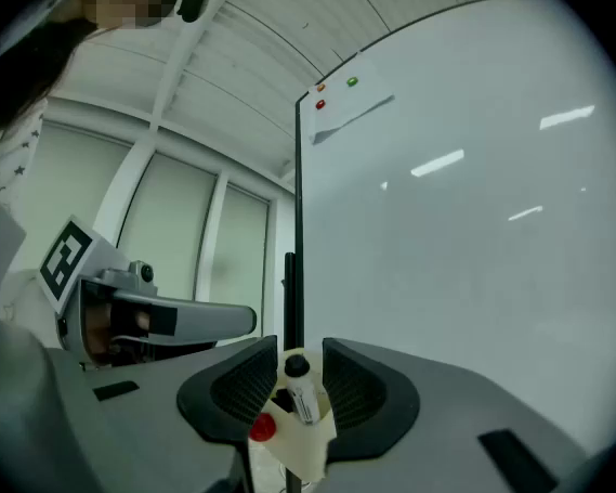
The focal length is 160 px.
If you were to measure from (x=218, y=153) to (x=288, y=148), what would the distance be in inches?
32.24

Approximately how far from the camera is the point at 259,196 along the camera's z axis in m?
2.10

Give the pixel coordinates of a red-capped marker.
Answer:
(262, 427)

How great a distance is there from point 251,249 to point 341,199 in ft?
5.91

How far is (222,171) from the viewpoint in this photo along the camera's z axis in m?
1.61

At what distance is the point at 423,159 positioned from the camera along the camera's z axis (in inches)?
6.68

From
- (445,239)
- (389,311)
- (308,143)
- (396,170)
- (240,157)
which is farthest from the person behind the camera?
(240,157)

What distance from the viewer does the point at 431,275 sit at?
0.14 metres

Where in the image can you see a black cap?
(297, 364)

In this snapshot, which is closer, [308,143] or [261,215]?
[308,143]

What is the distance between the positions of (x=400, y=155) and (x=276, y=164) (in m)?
2.10

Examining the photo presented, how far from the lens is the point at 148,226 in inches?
42.44

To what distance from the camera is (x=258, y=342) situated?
0.09 metres

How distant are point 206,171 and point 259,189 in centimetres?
67.0

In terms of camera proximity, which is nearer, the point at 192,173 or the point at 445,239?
the point at 445,239

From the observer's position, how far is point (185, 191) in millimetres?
1371

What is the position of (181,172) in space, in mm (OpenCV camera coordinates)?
(-1303, -789, 1356)

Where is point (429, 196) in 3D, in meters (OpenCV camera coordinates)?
(0.137, -0.057, 0.161)

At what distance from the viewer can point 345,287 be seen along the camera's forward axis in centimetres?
21.1
